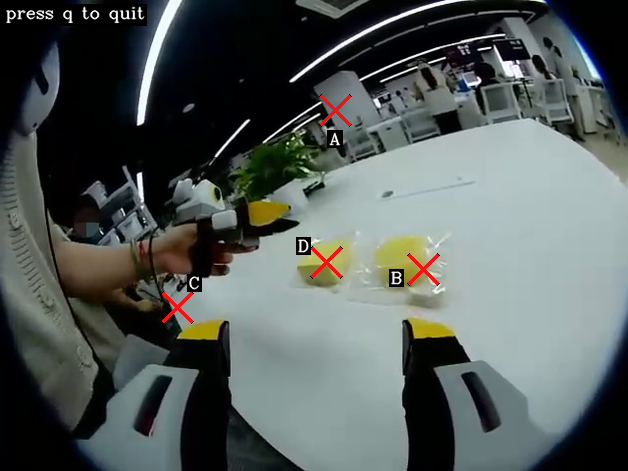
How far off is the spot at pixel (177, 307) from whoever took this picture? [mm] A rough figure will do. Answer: I'd say 676 millimetres.
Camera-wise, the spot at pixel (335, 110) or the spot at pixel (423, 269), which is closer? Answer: The nearer one is the spot at pixel (423, 269).
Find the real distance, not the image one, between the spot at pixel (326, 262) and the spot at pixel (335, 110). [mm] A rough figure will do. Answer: Just about 5643 millimetres.
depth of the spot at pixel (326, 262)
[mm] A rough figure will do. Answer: Somewhere near 352 millimetres.
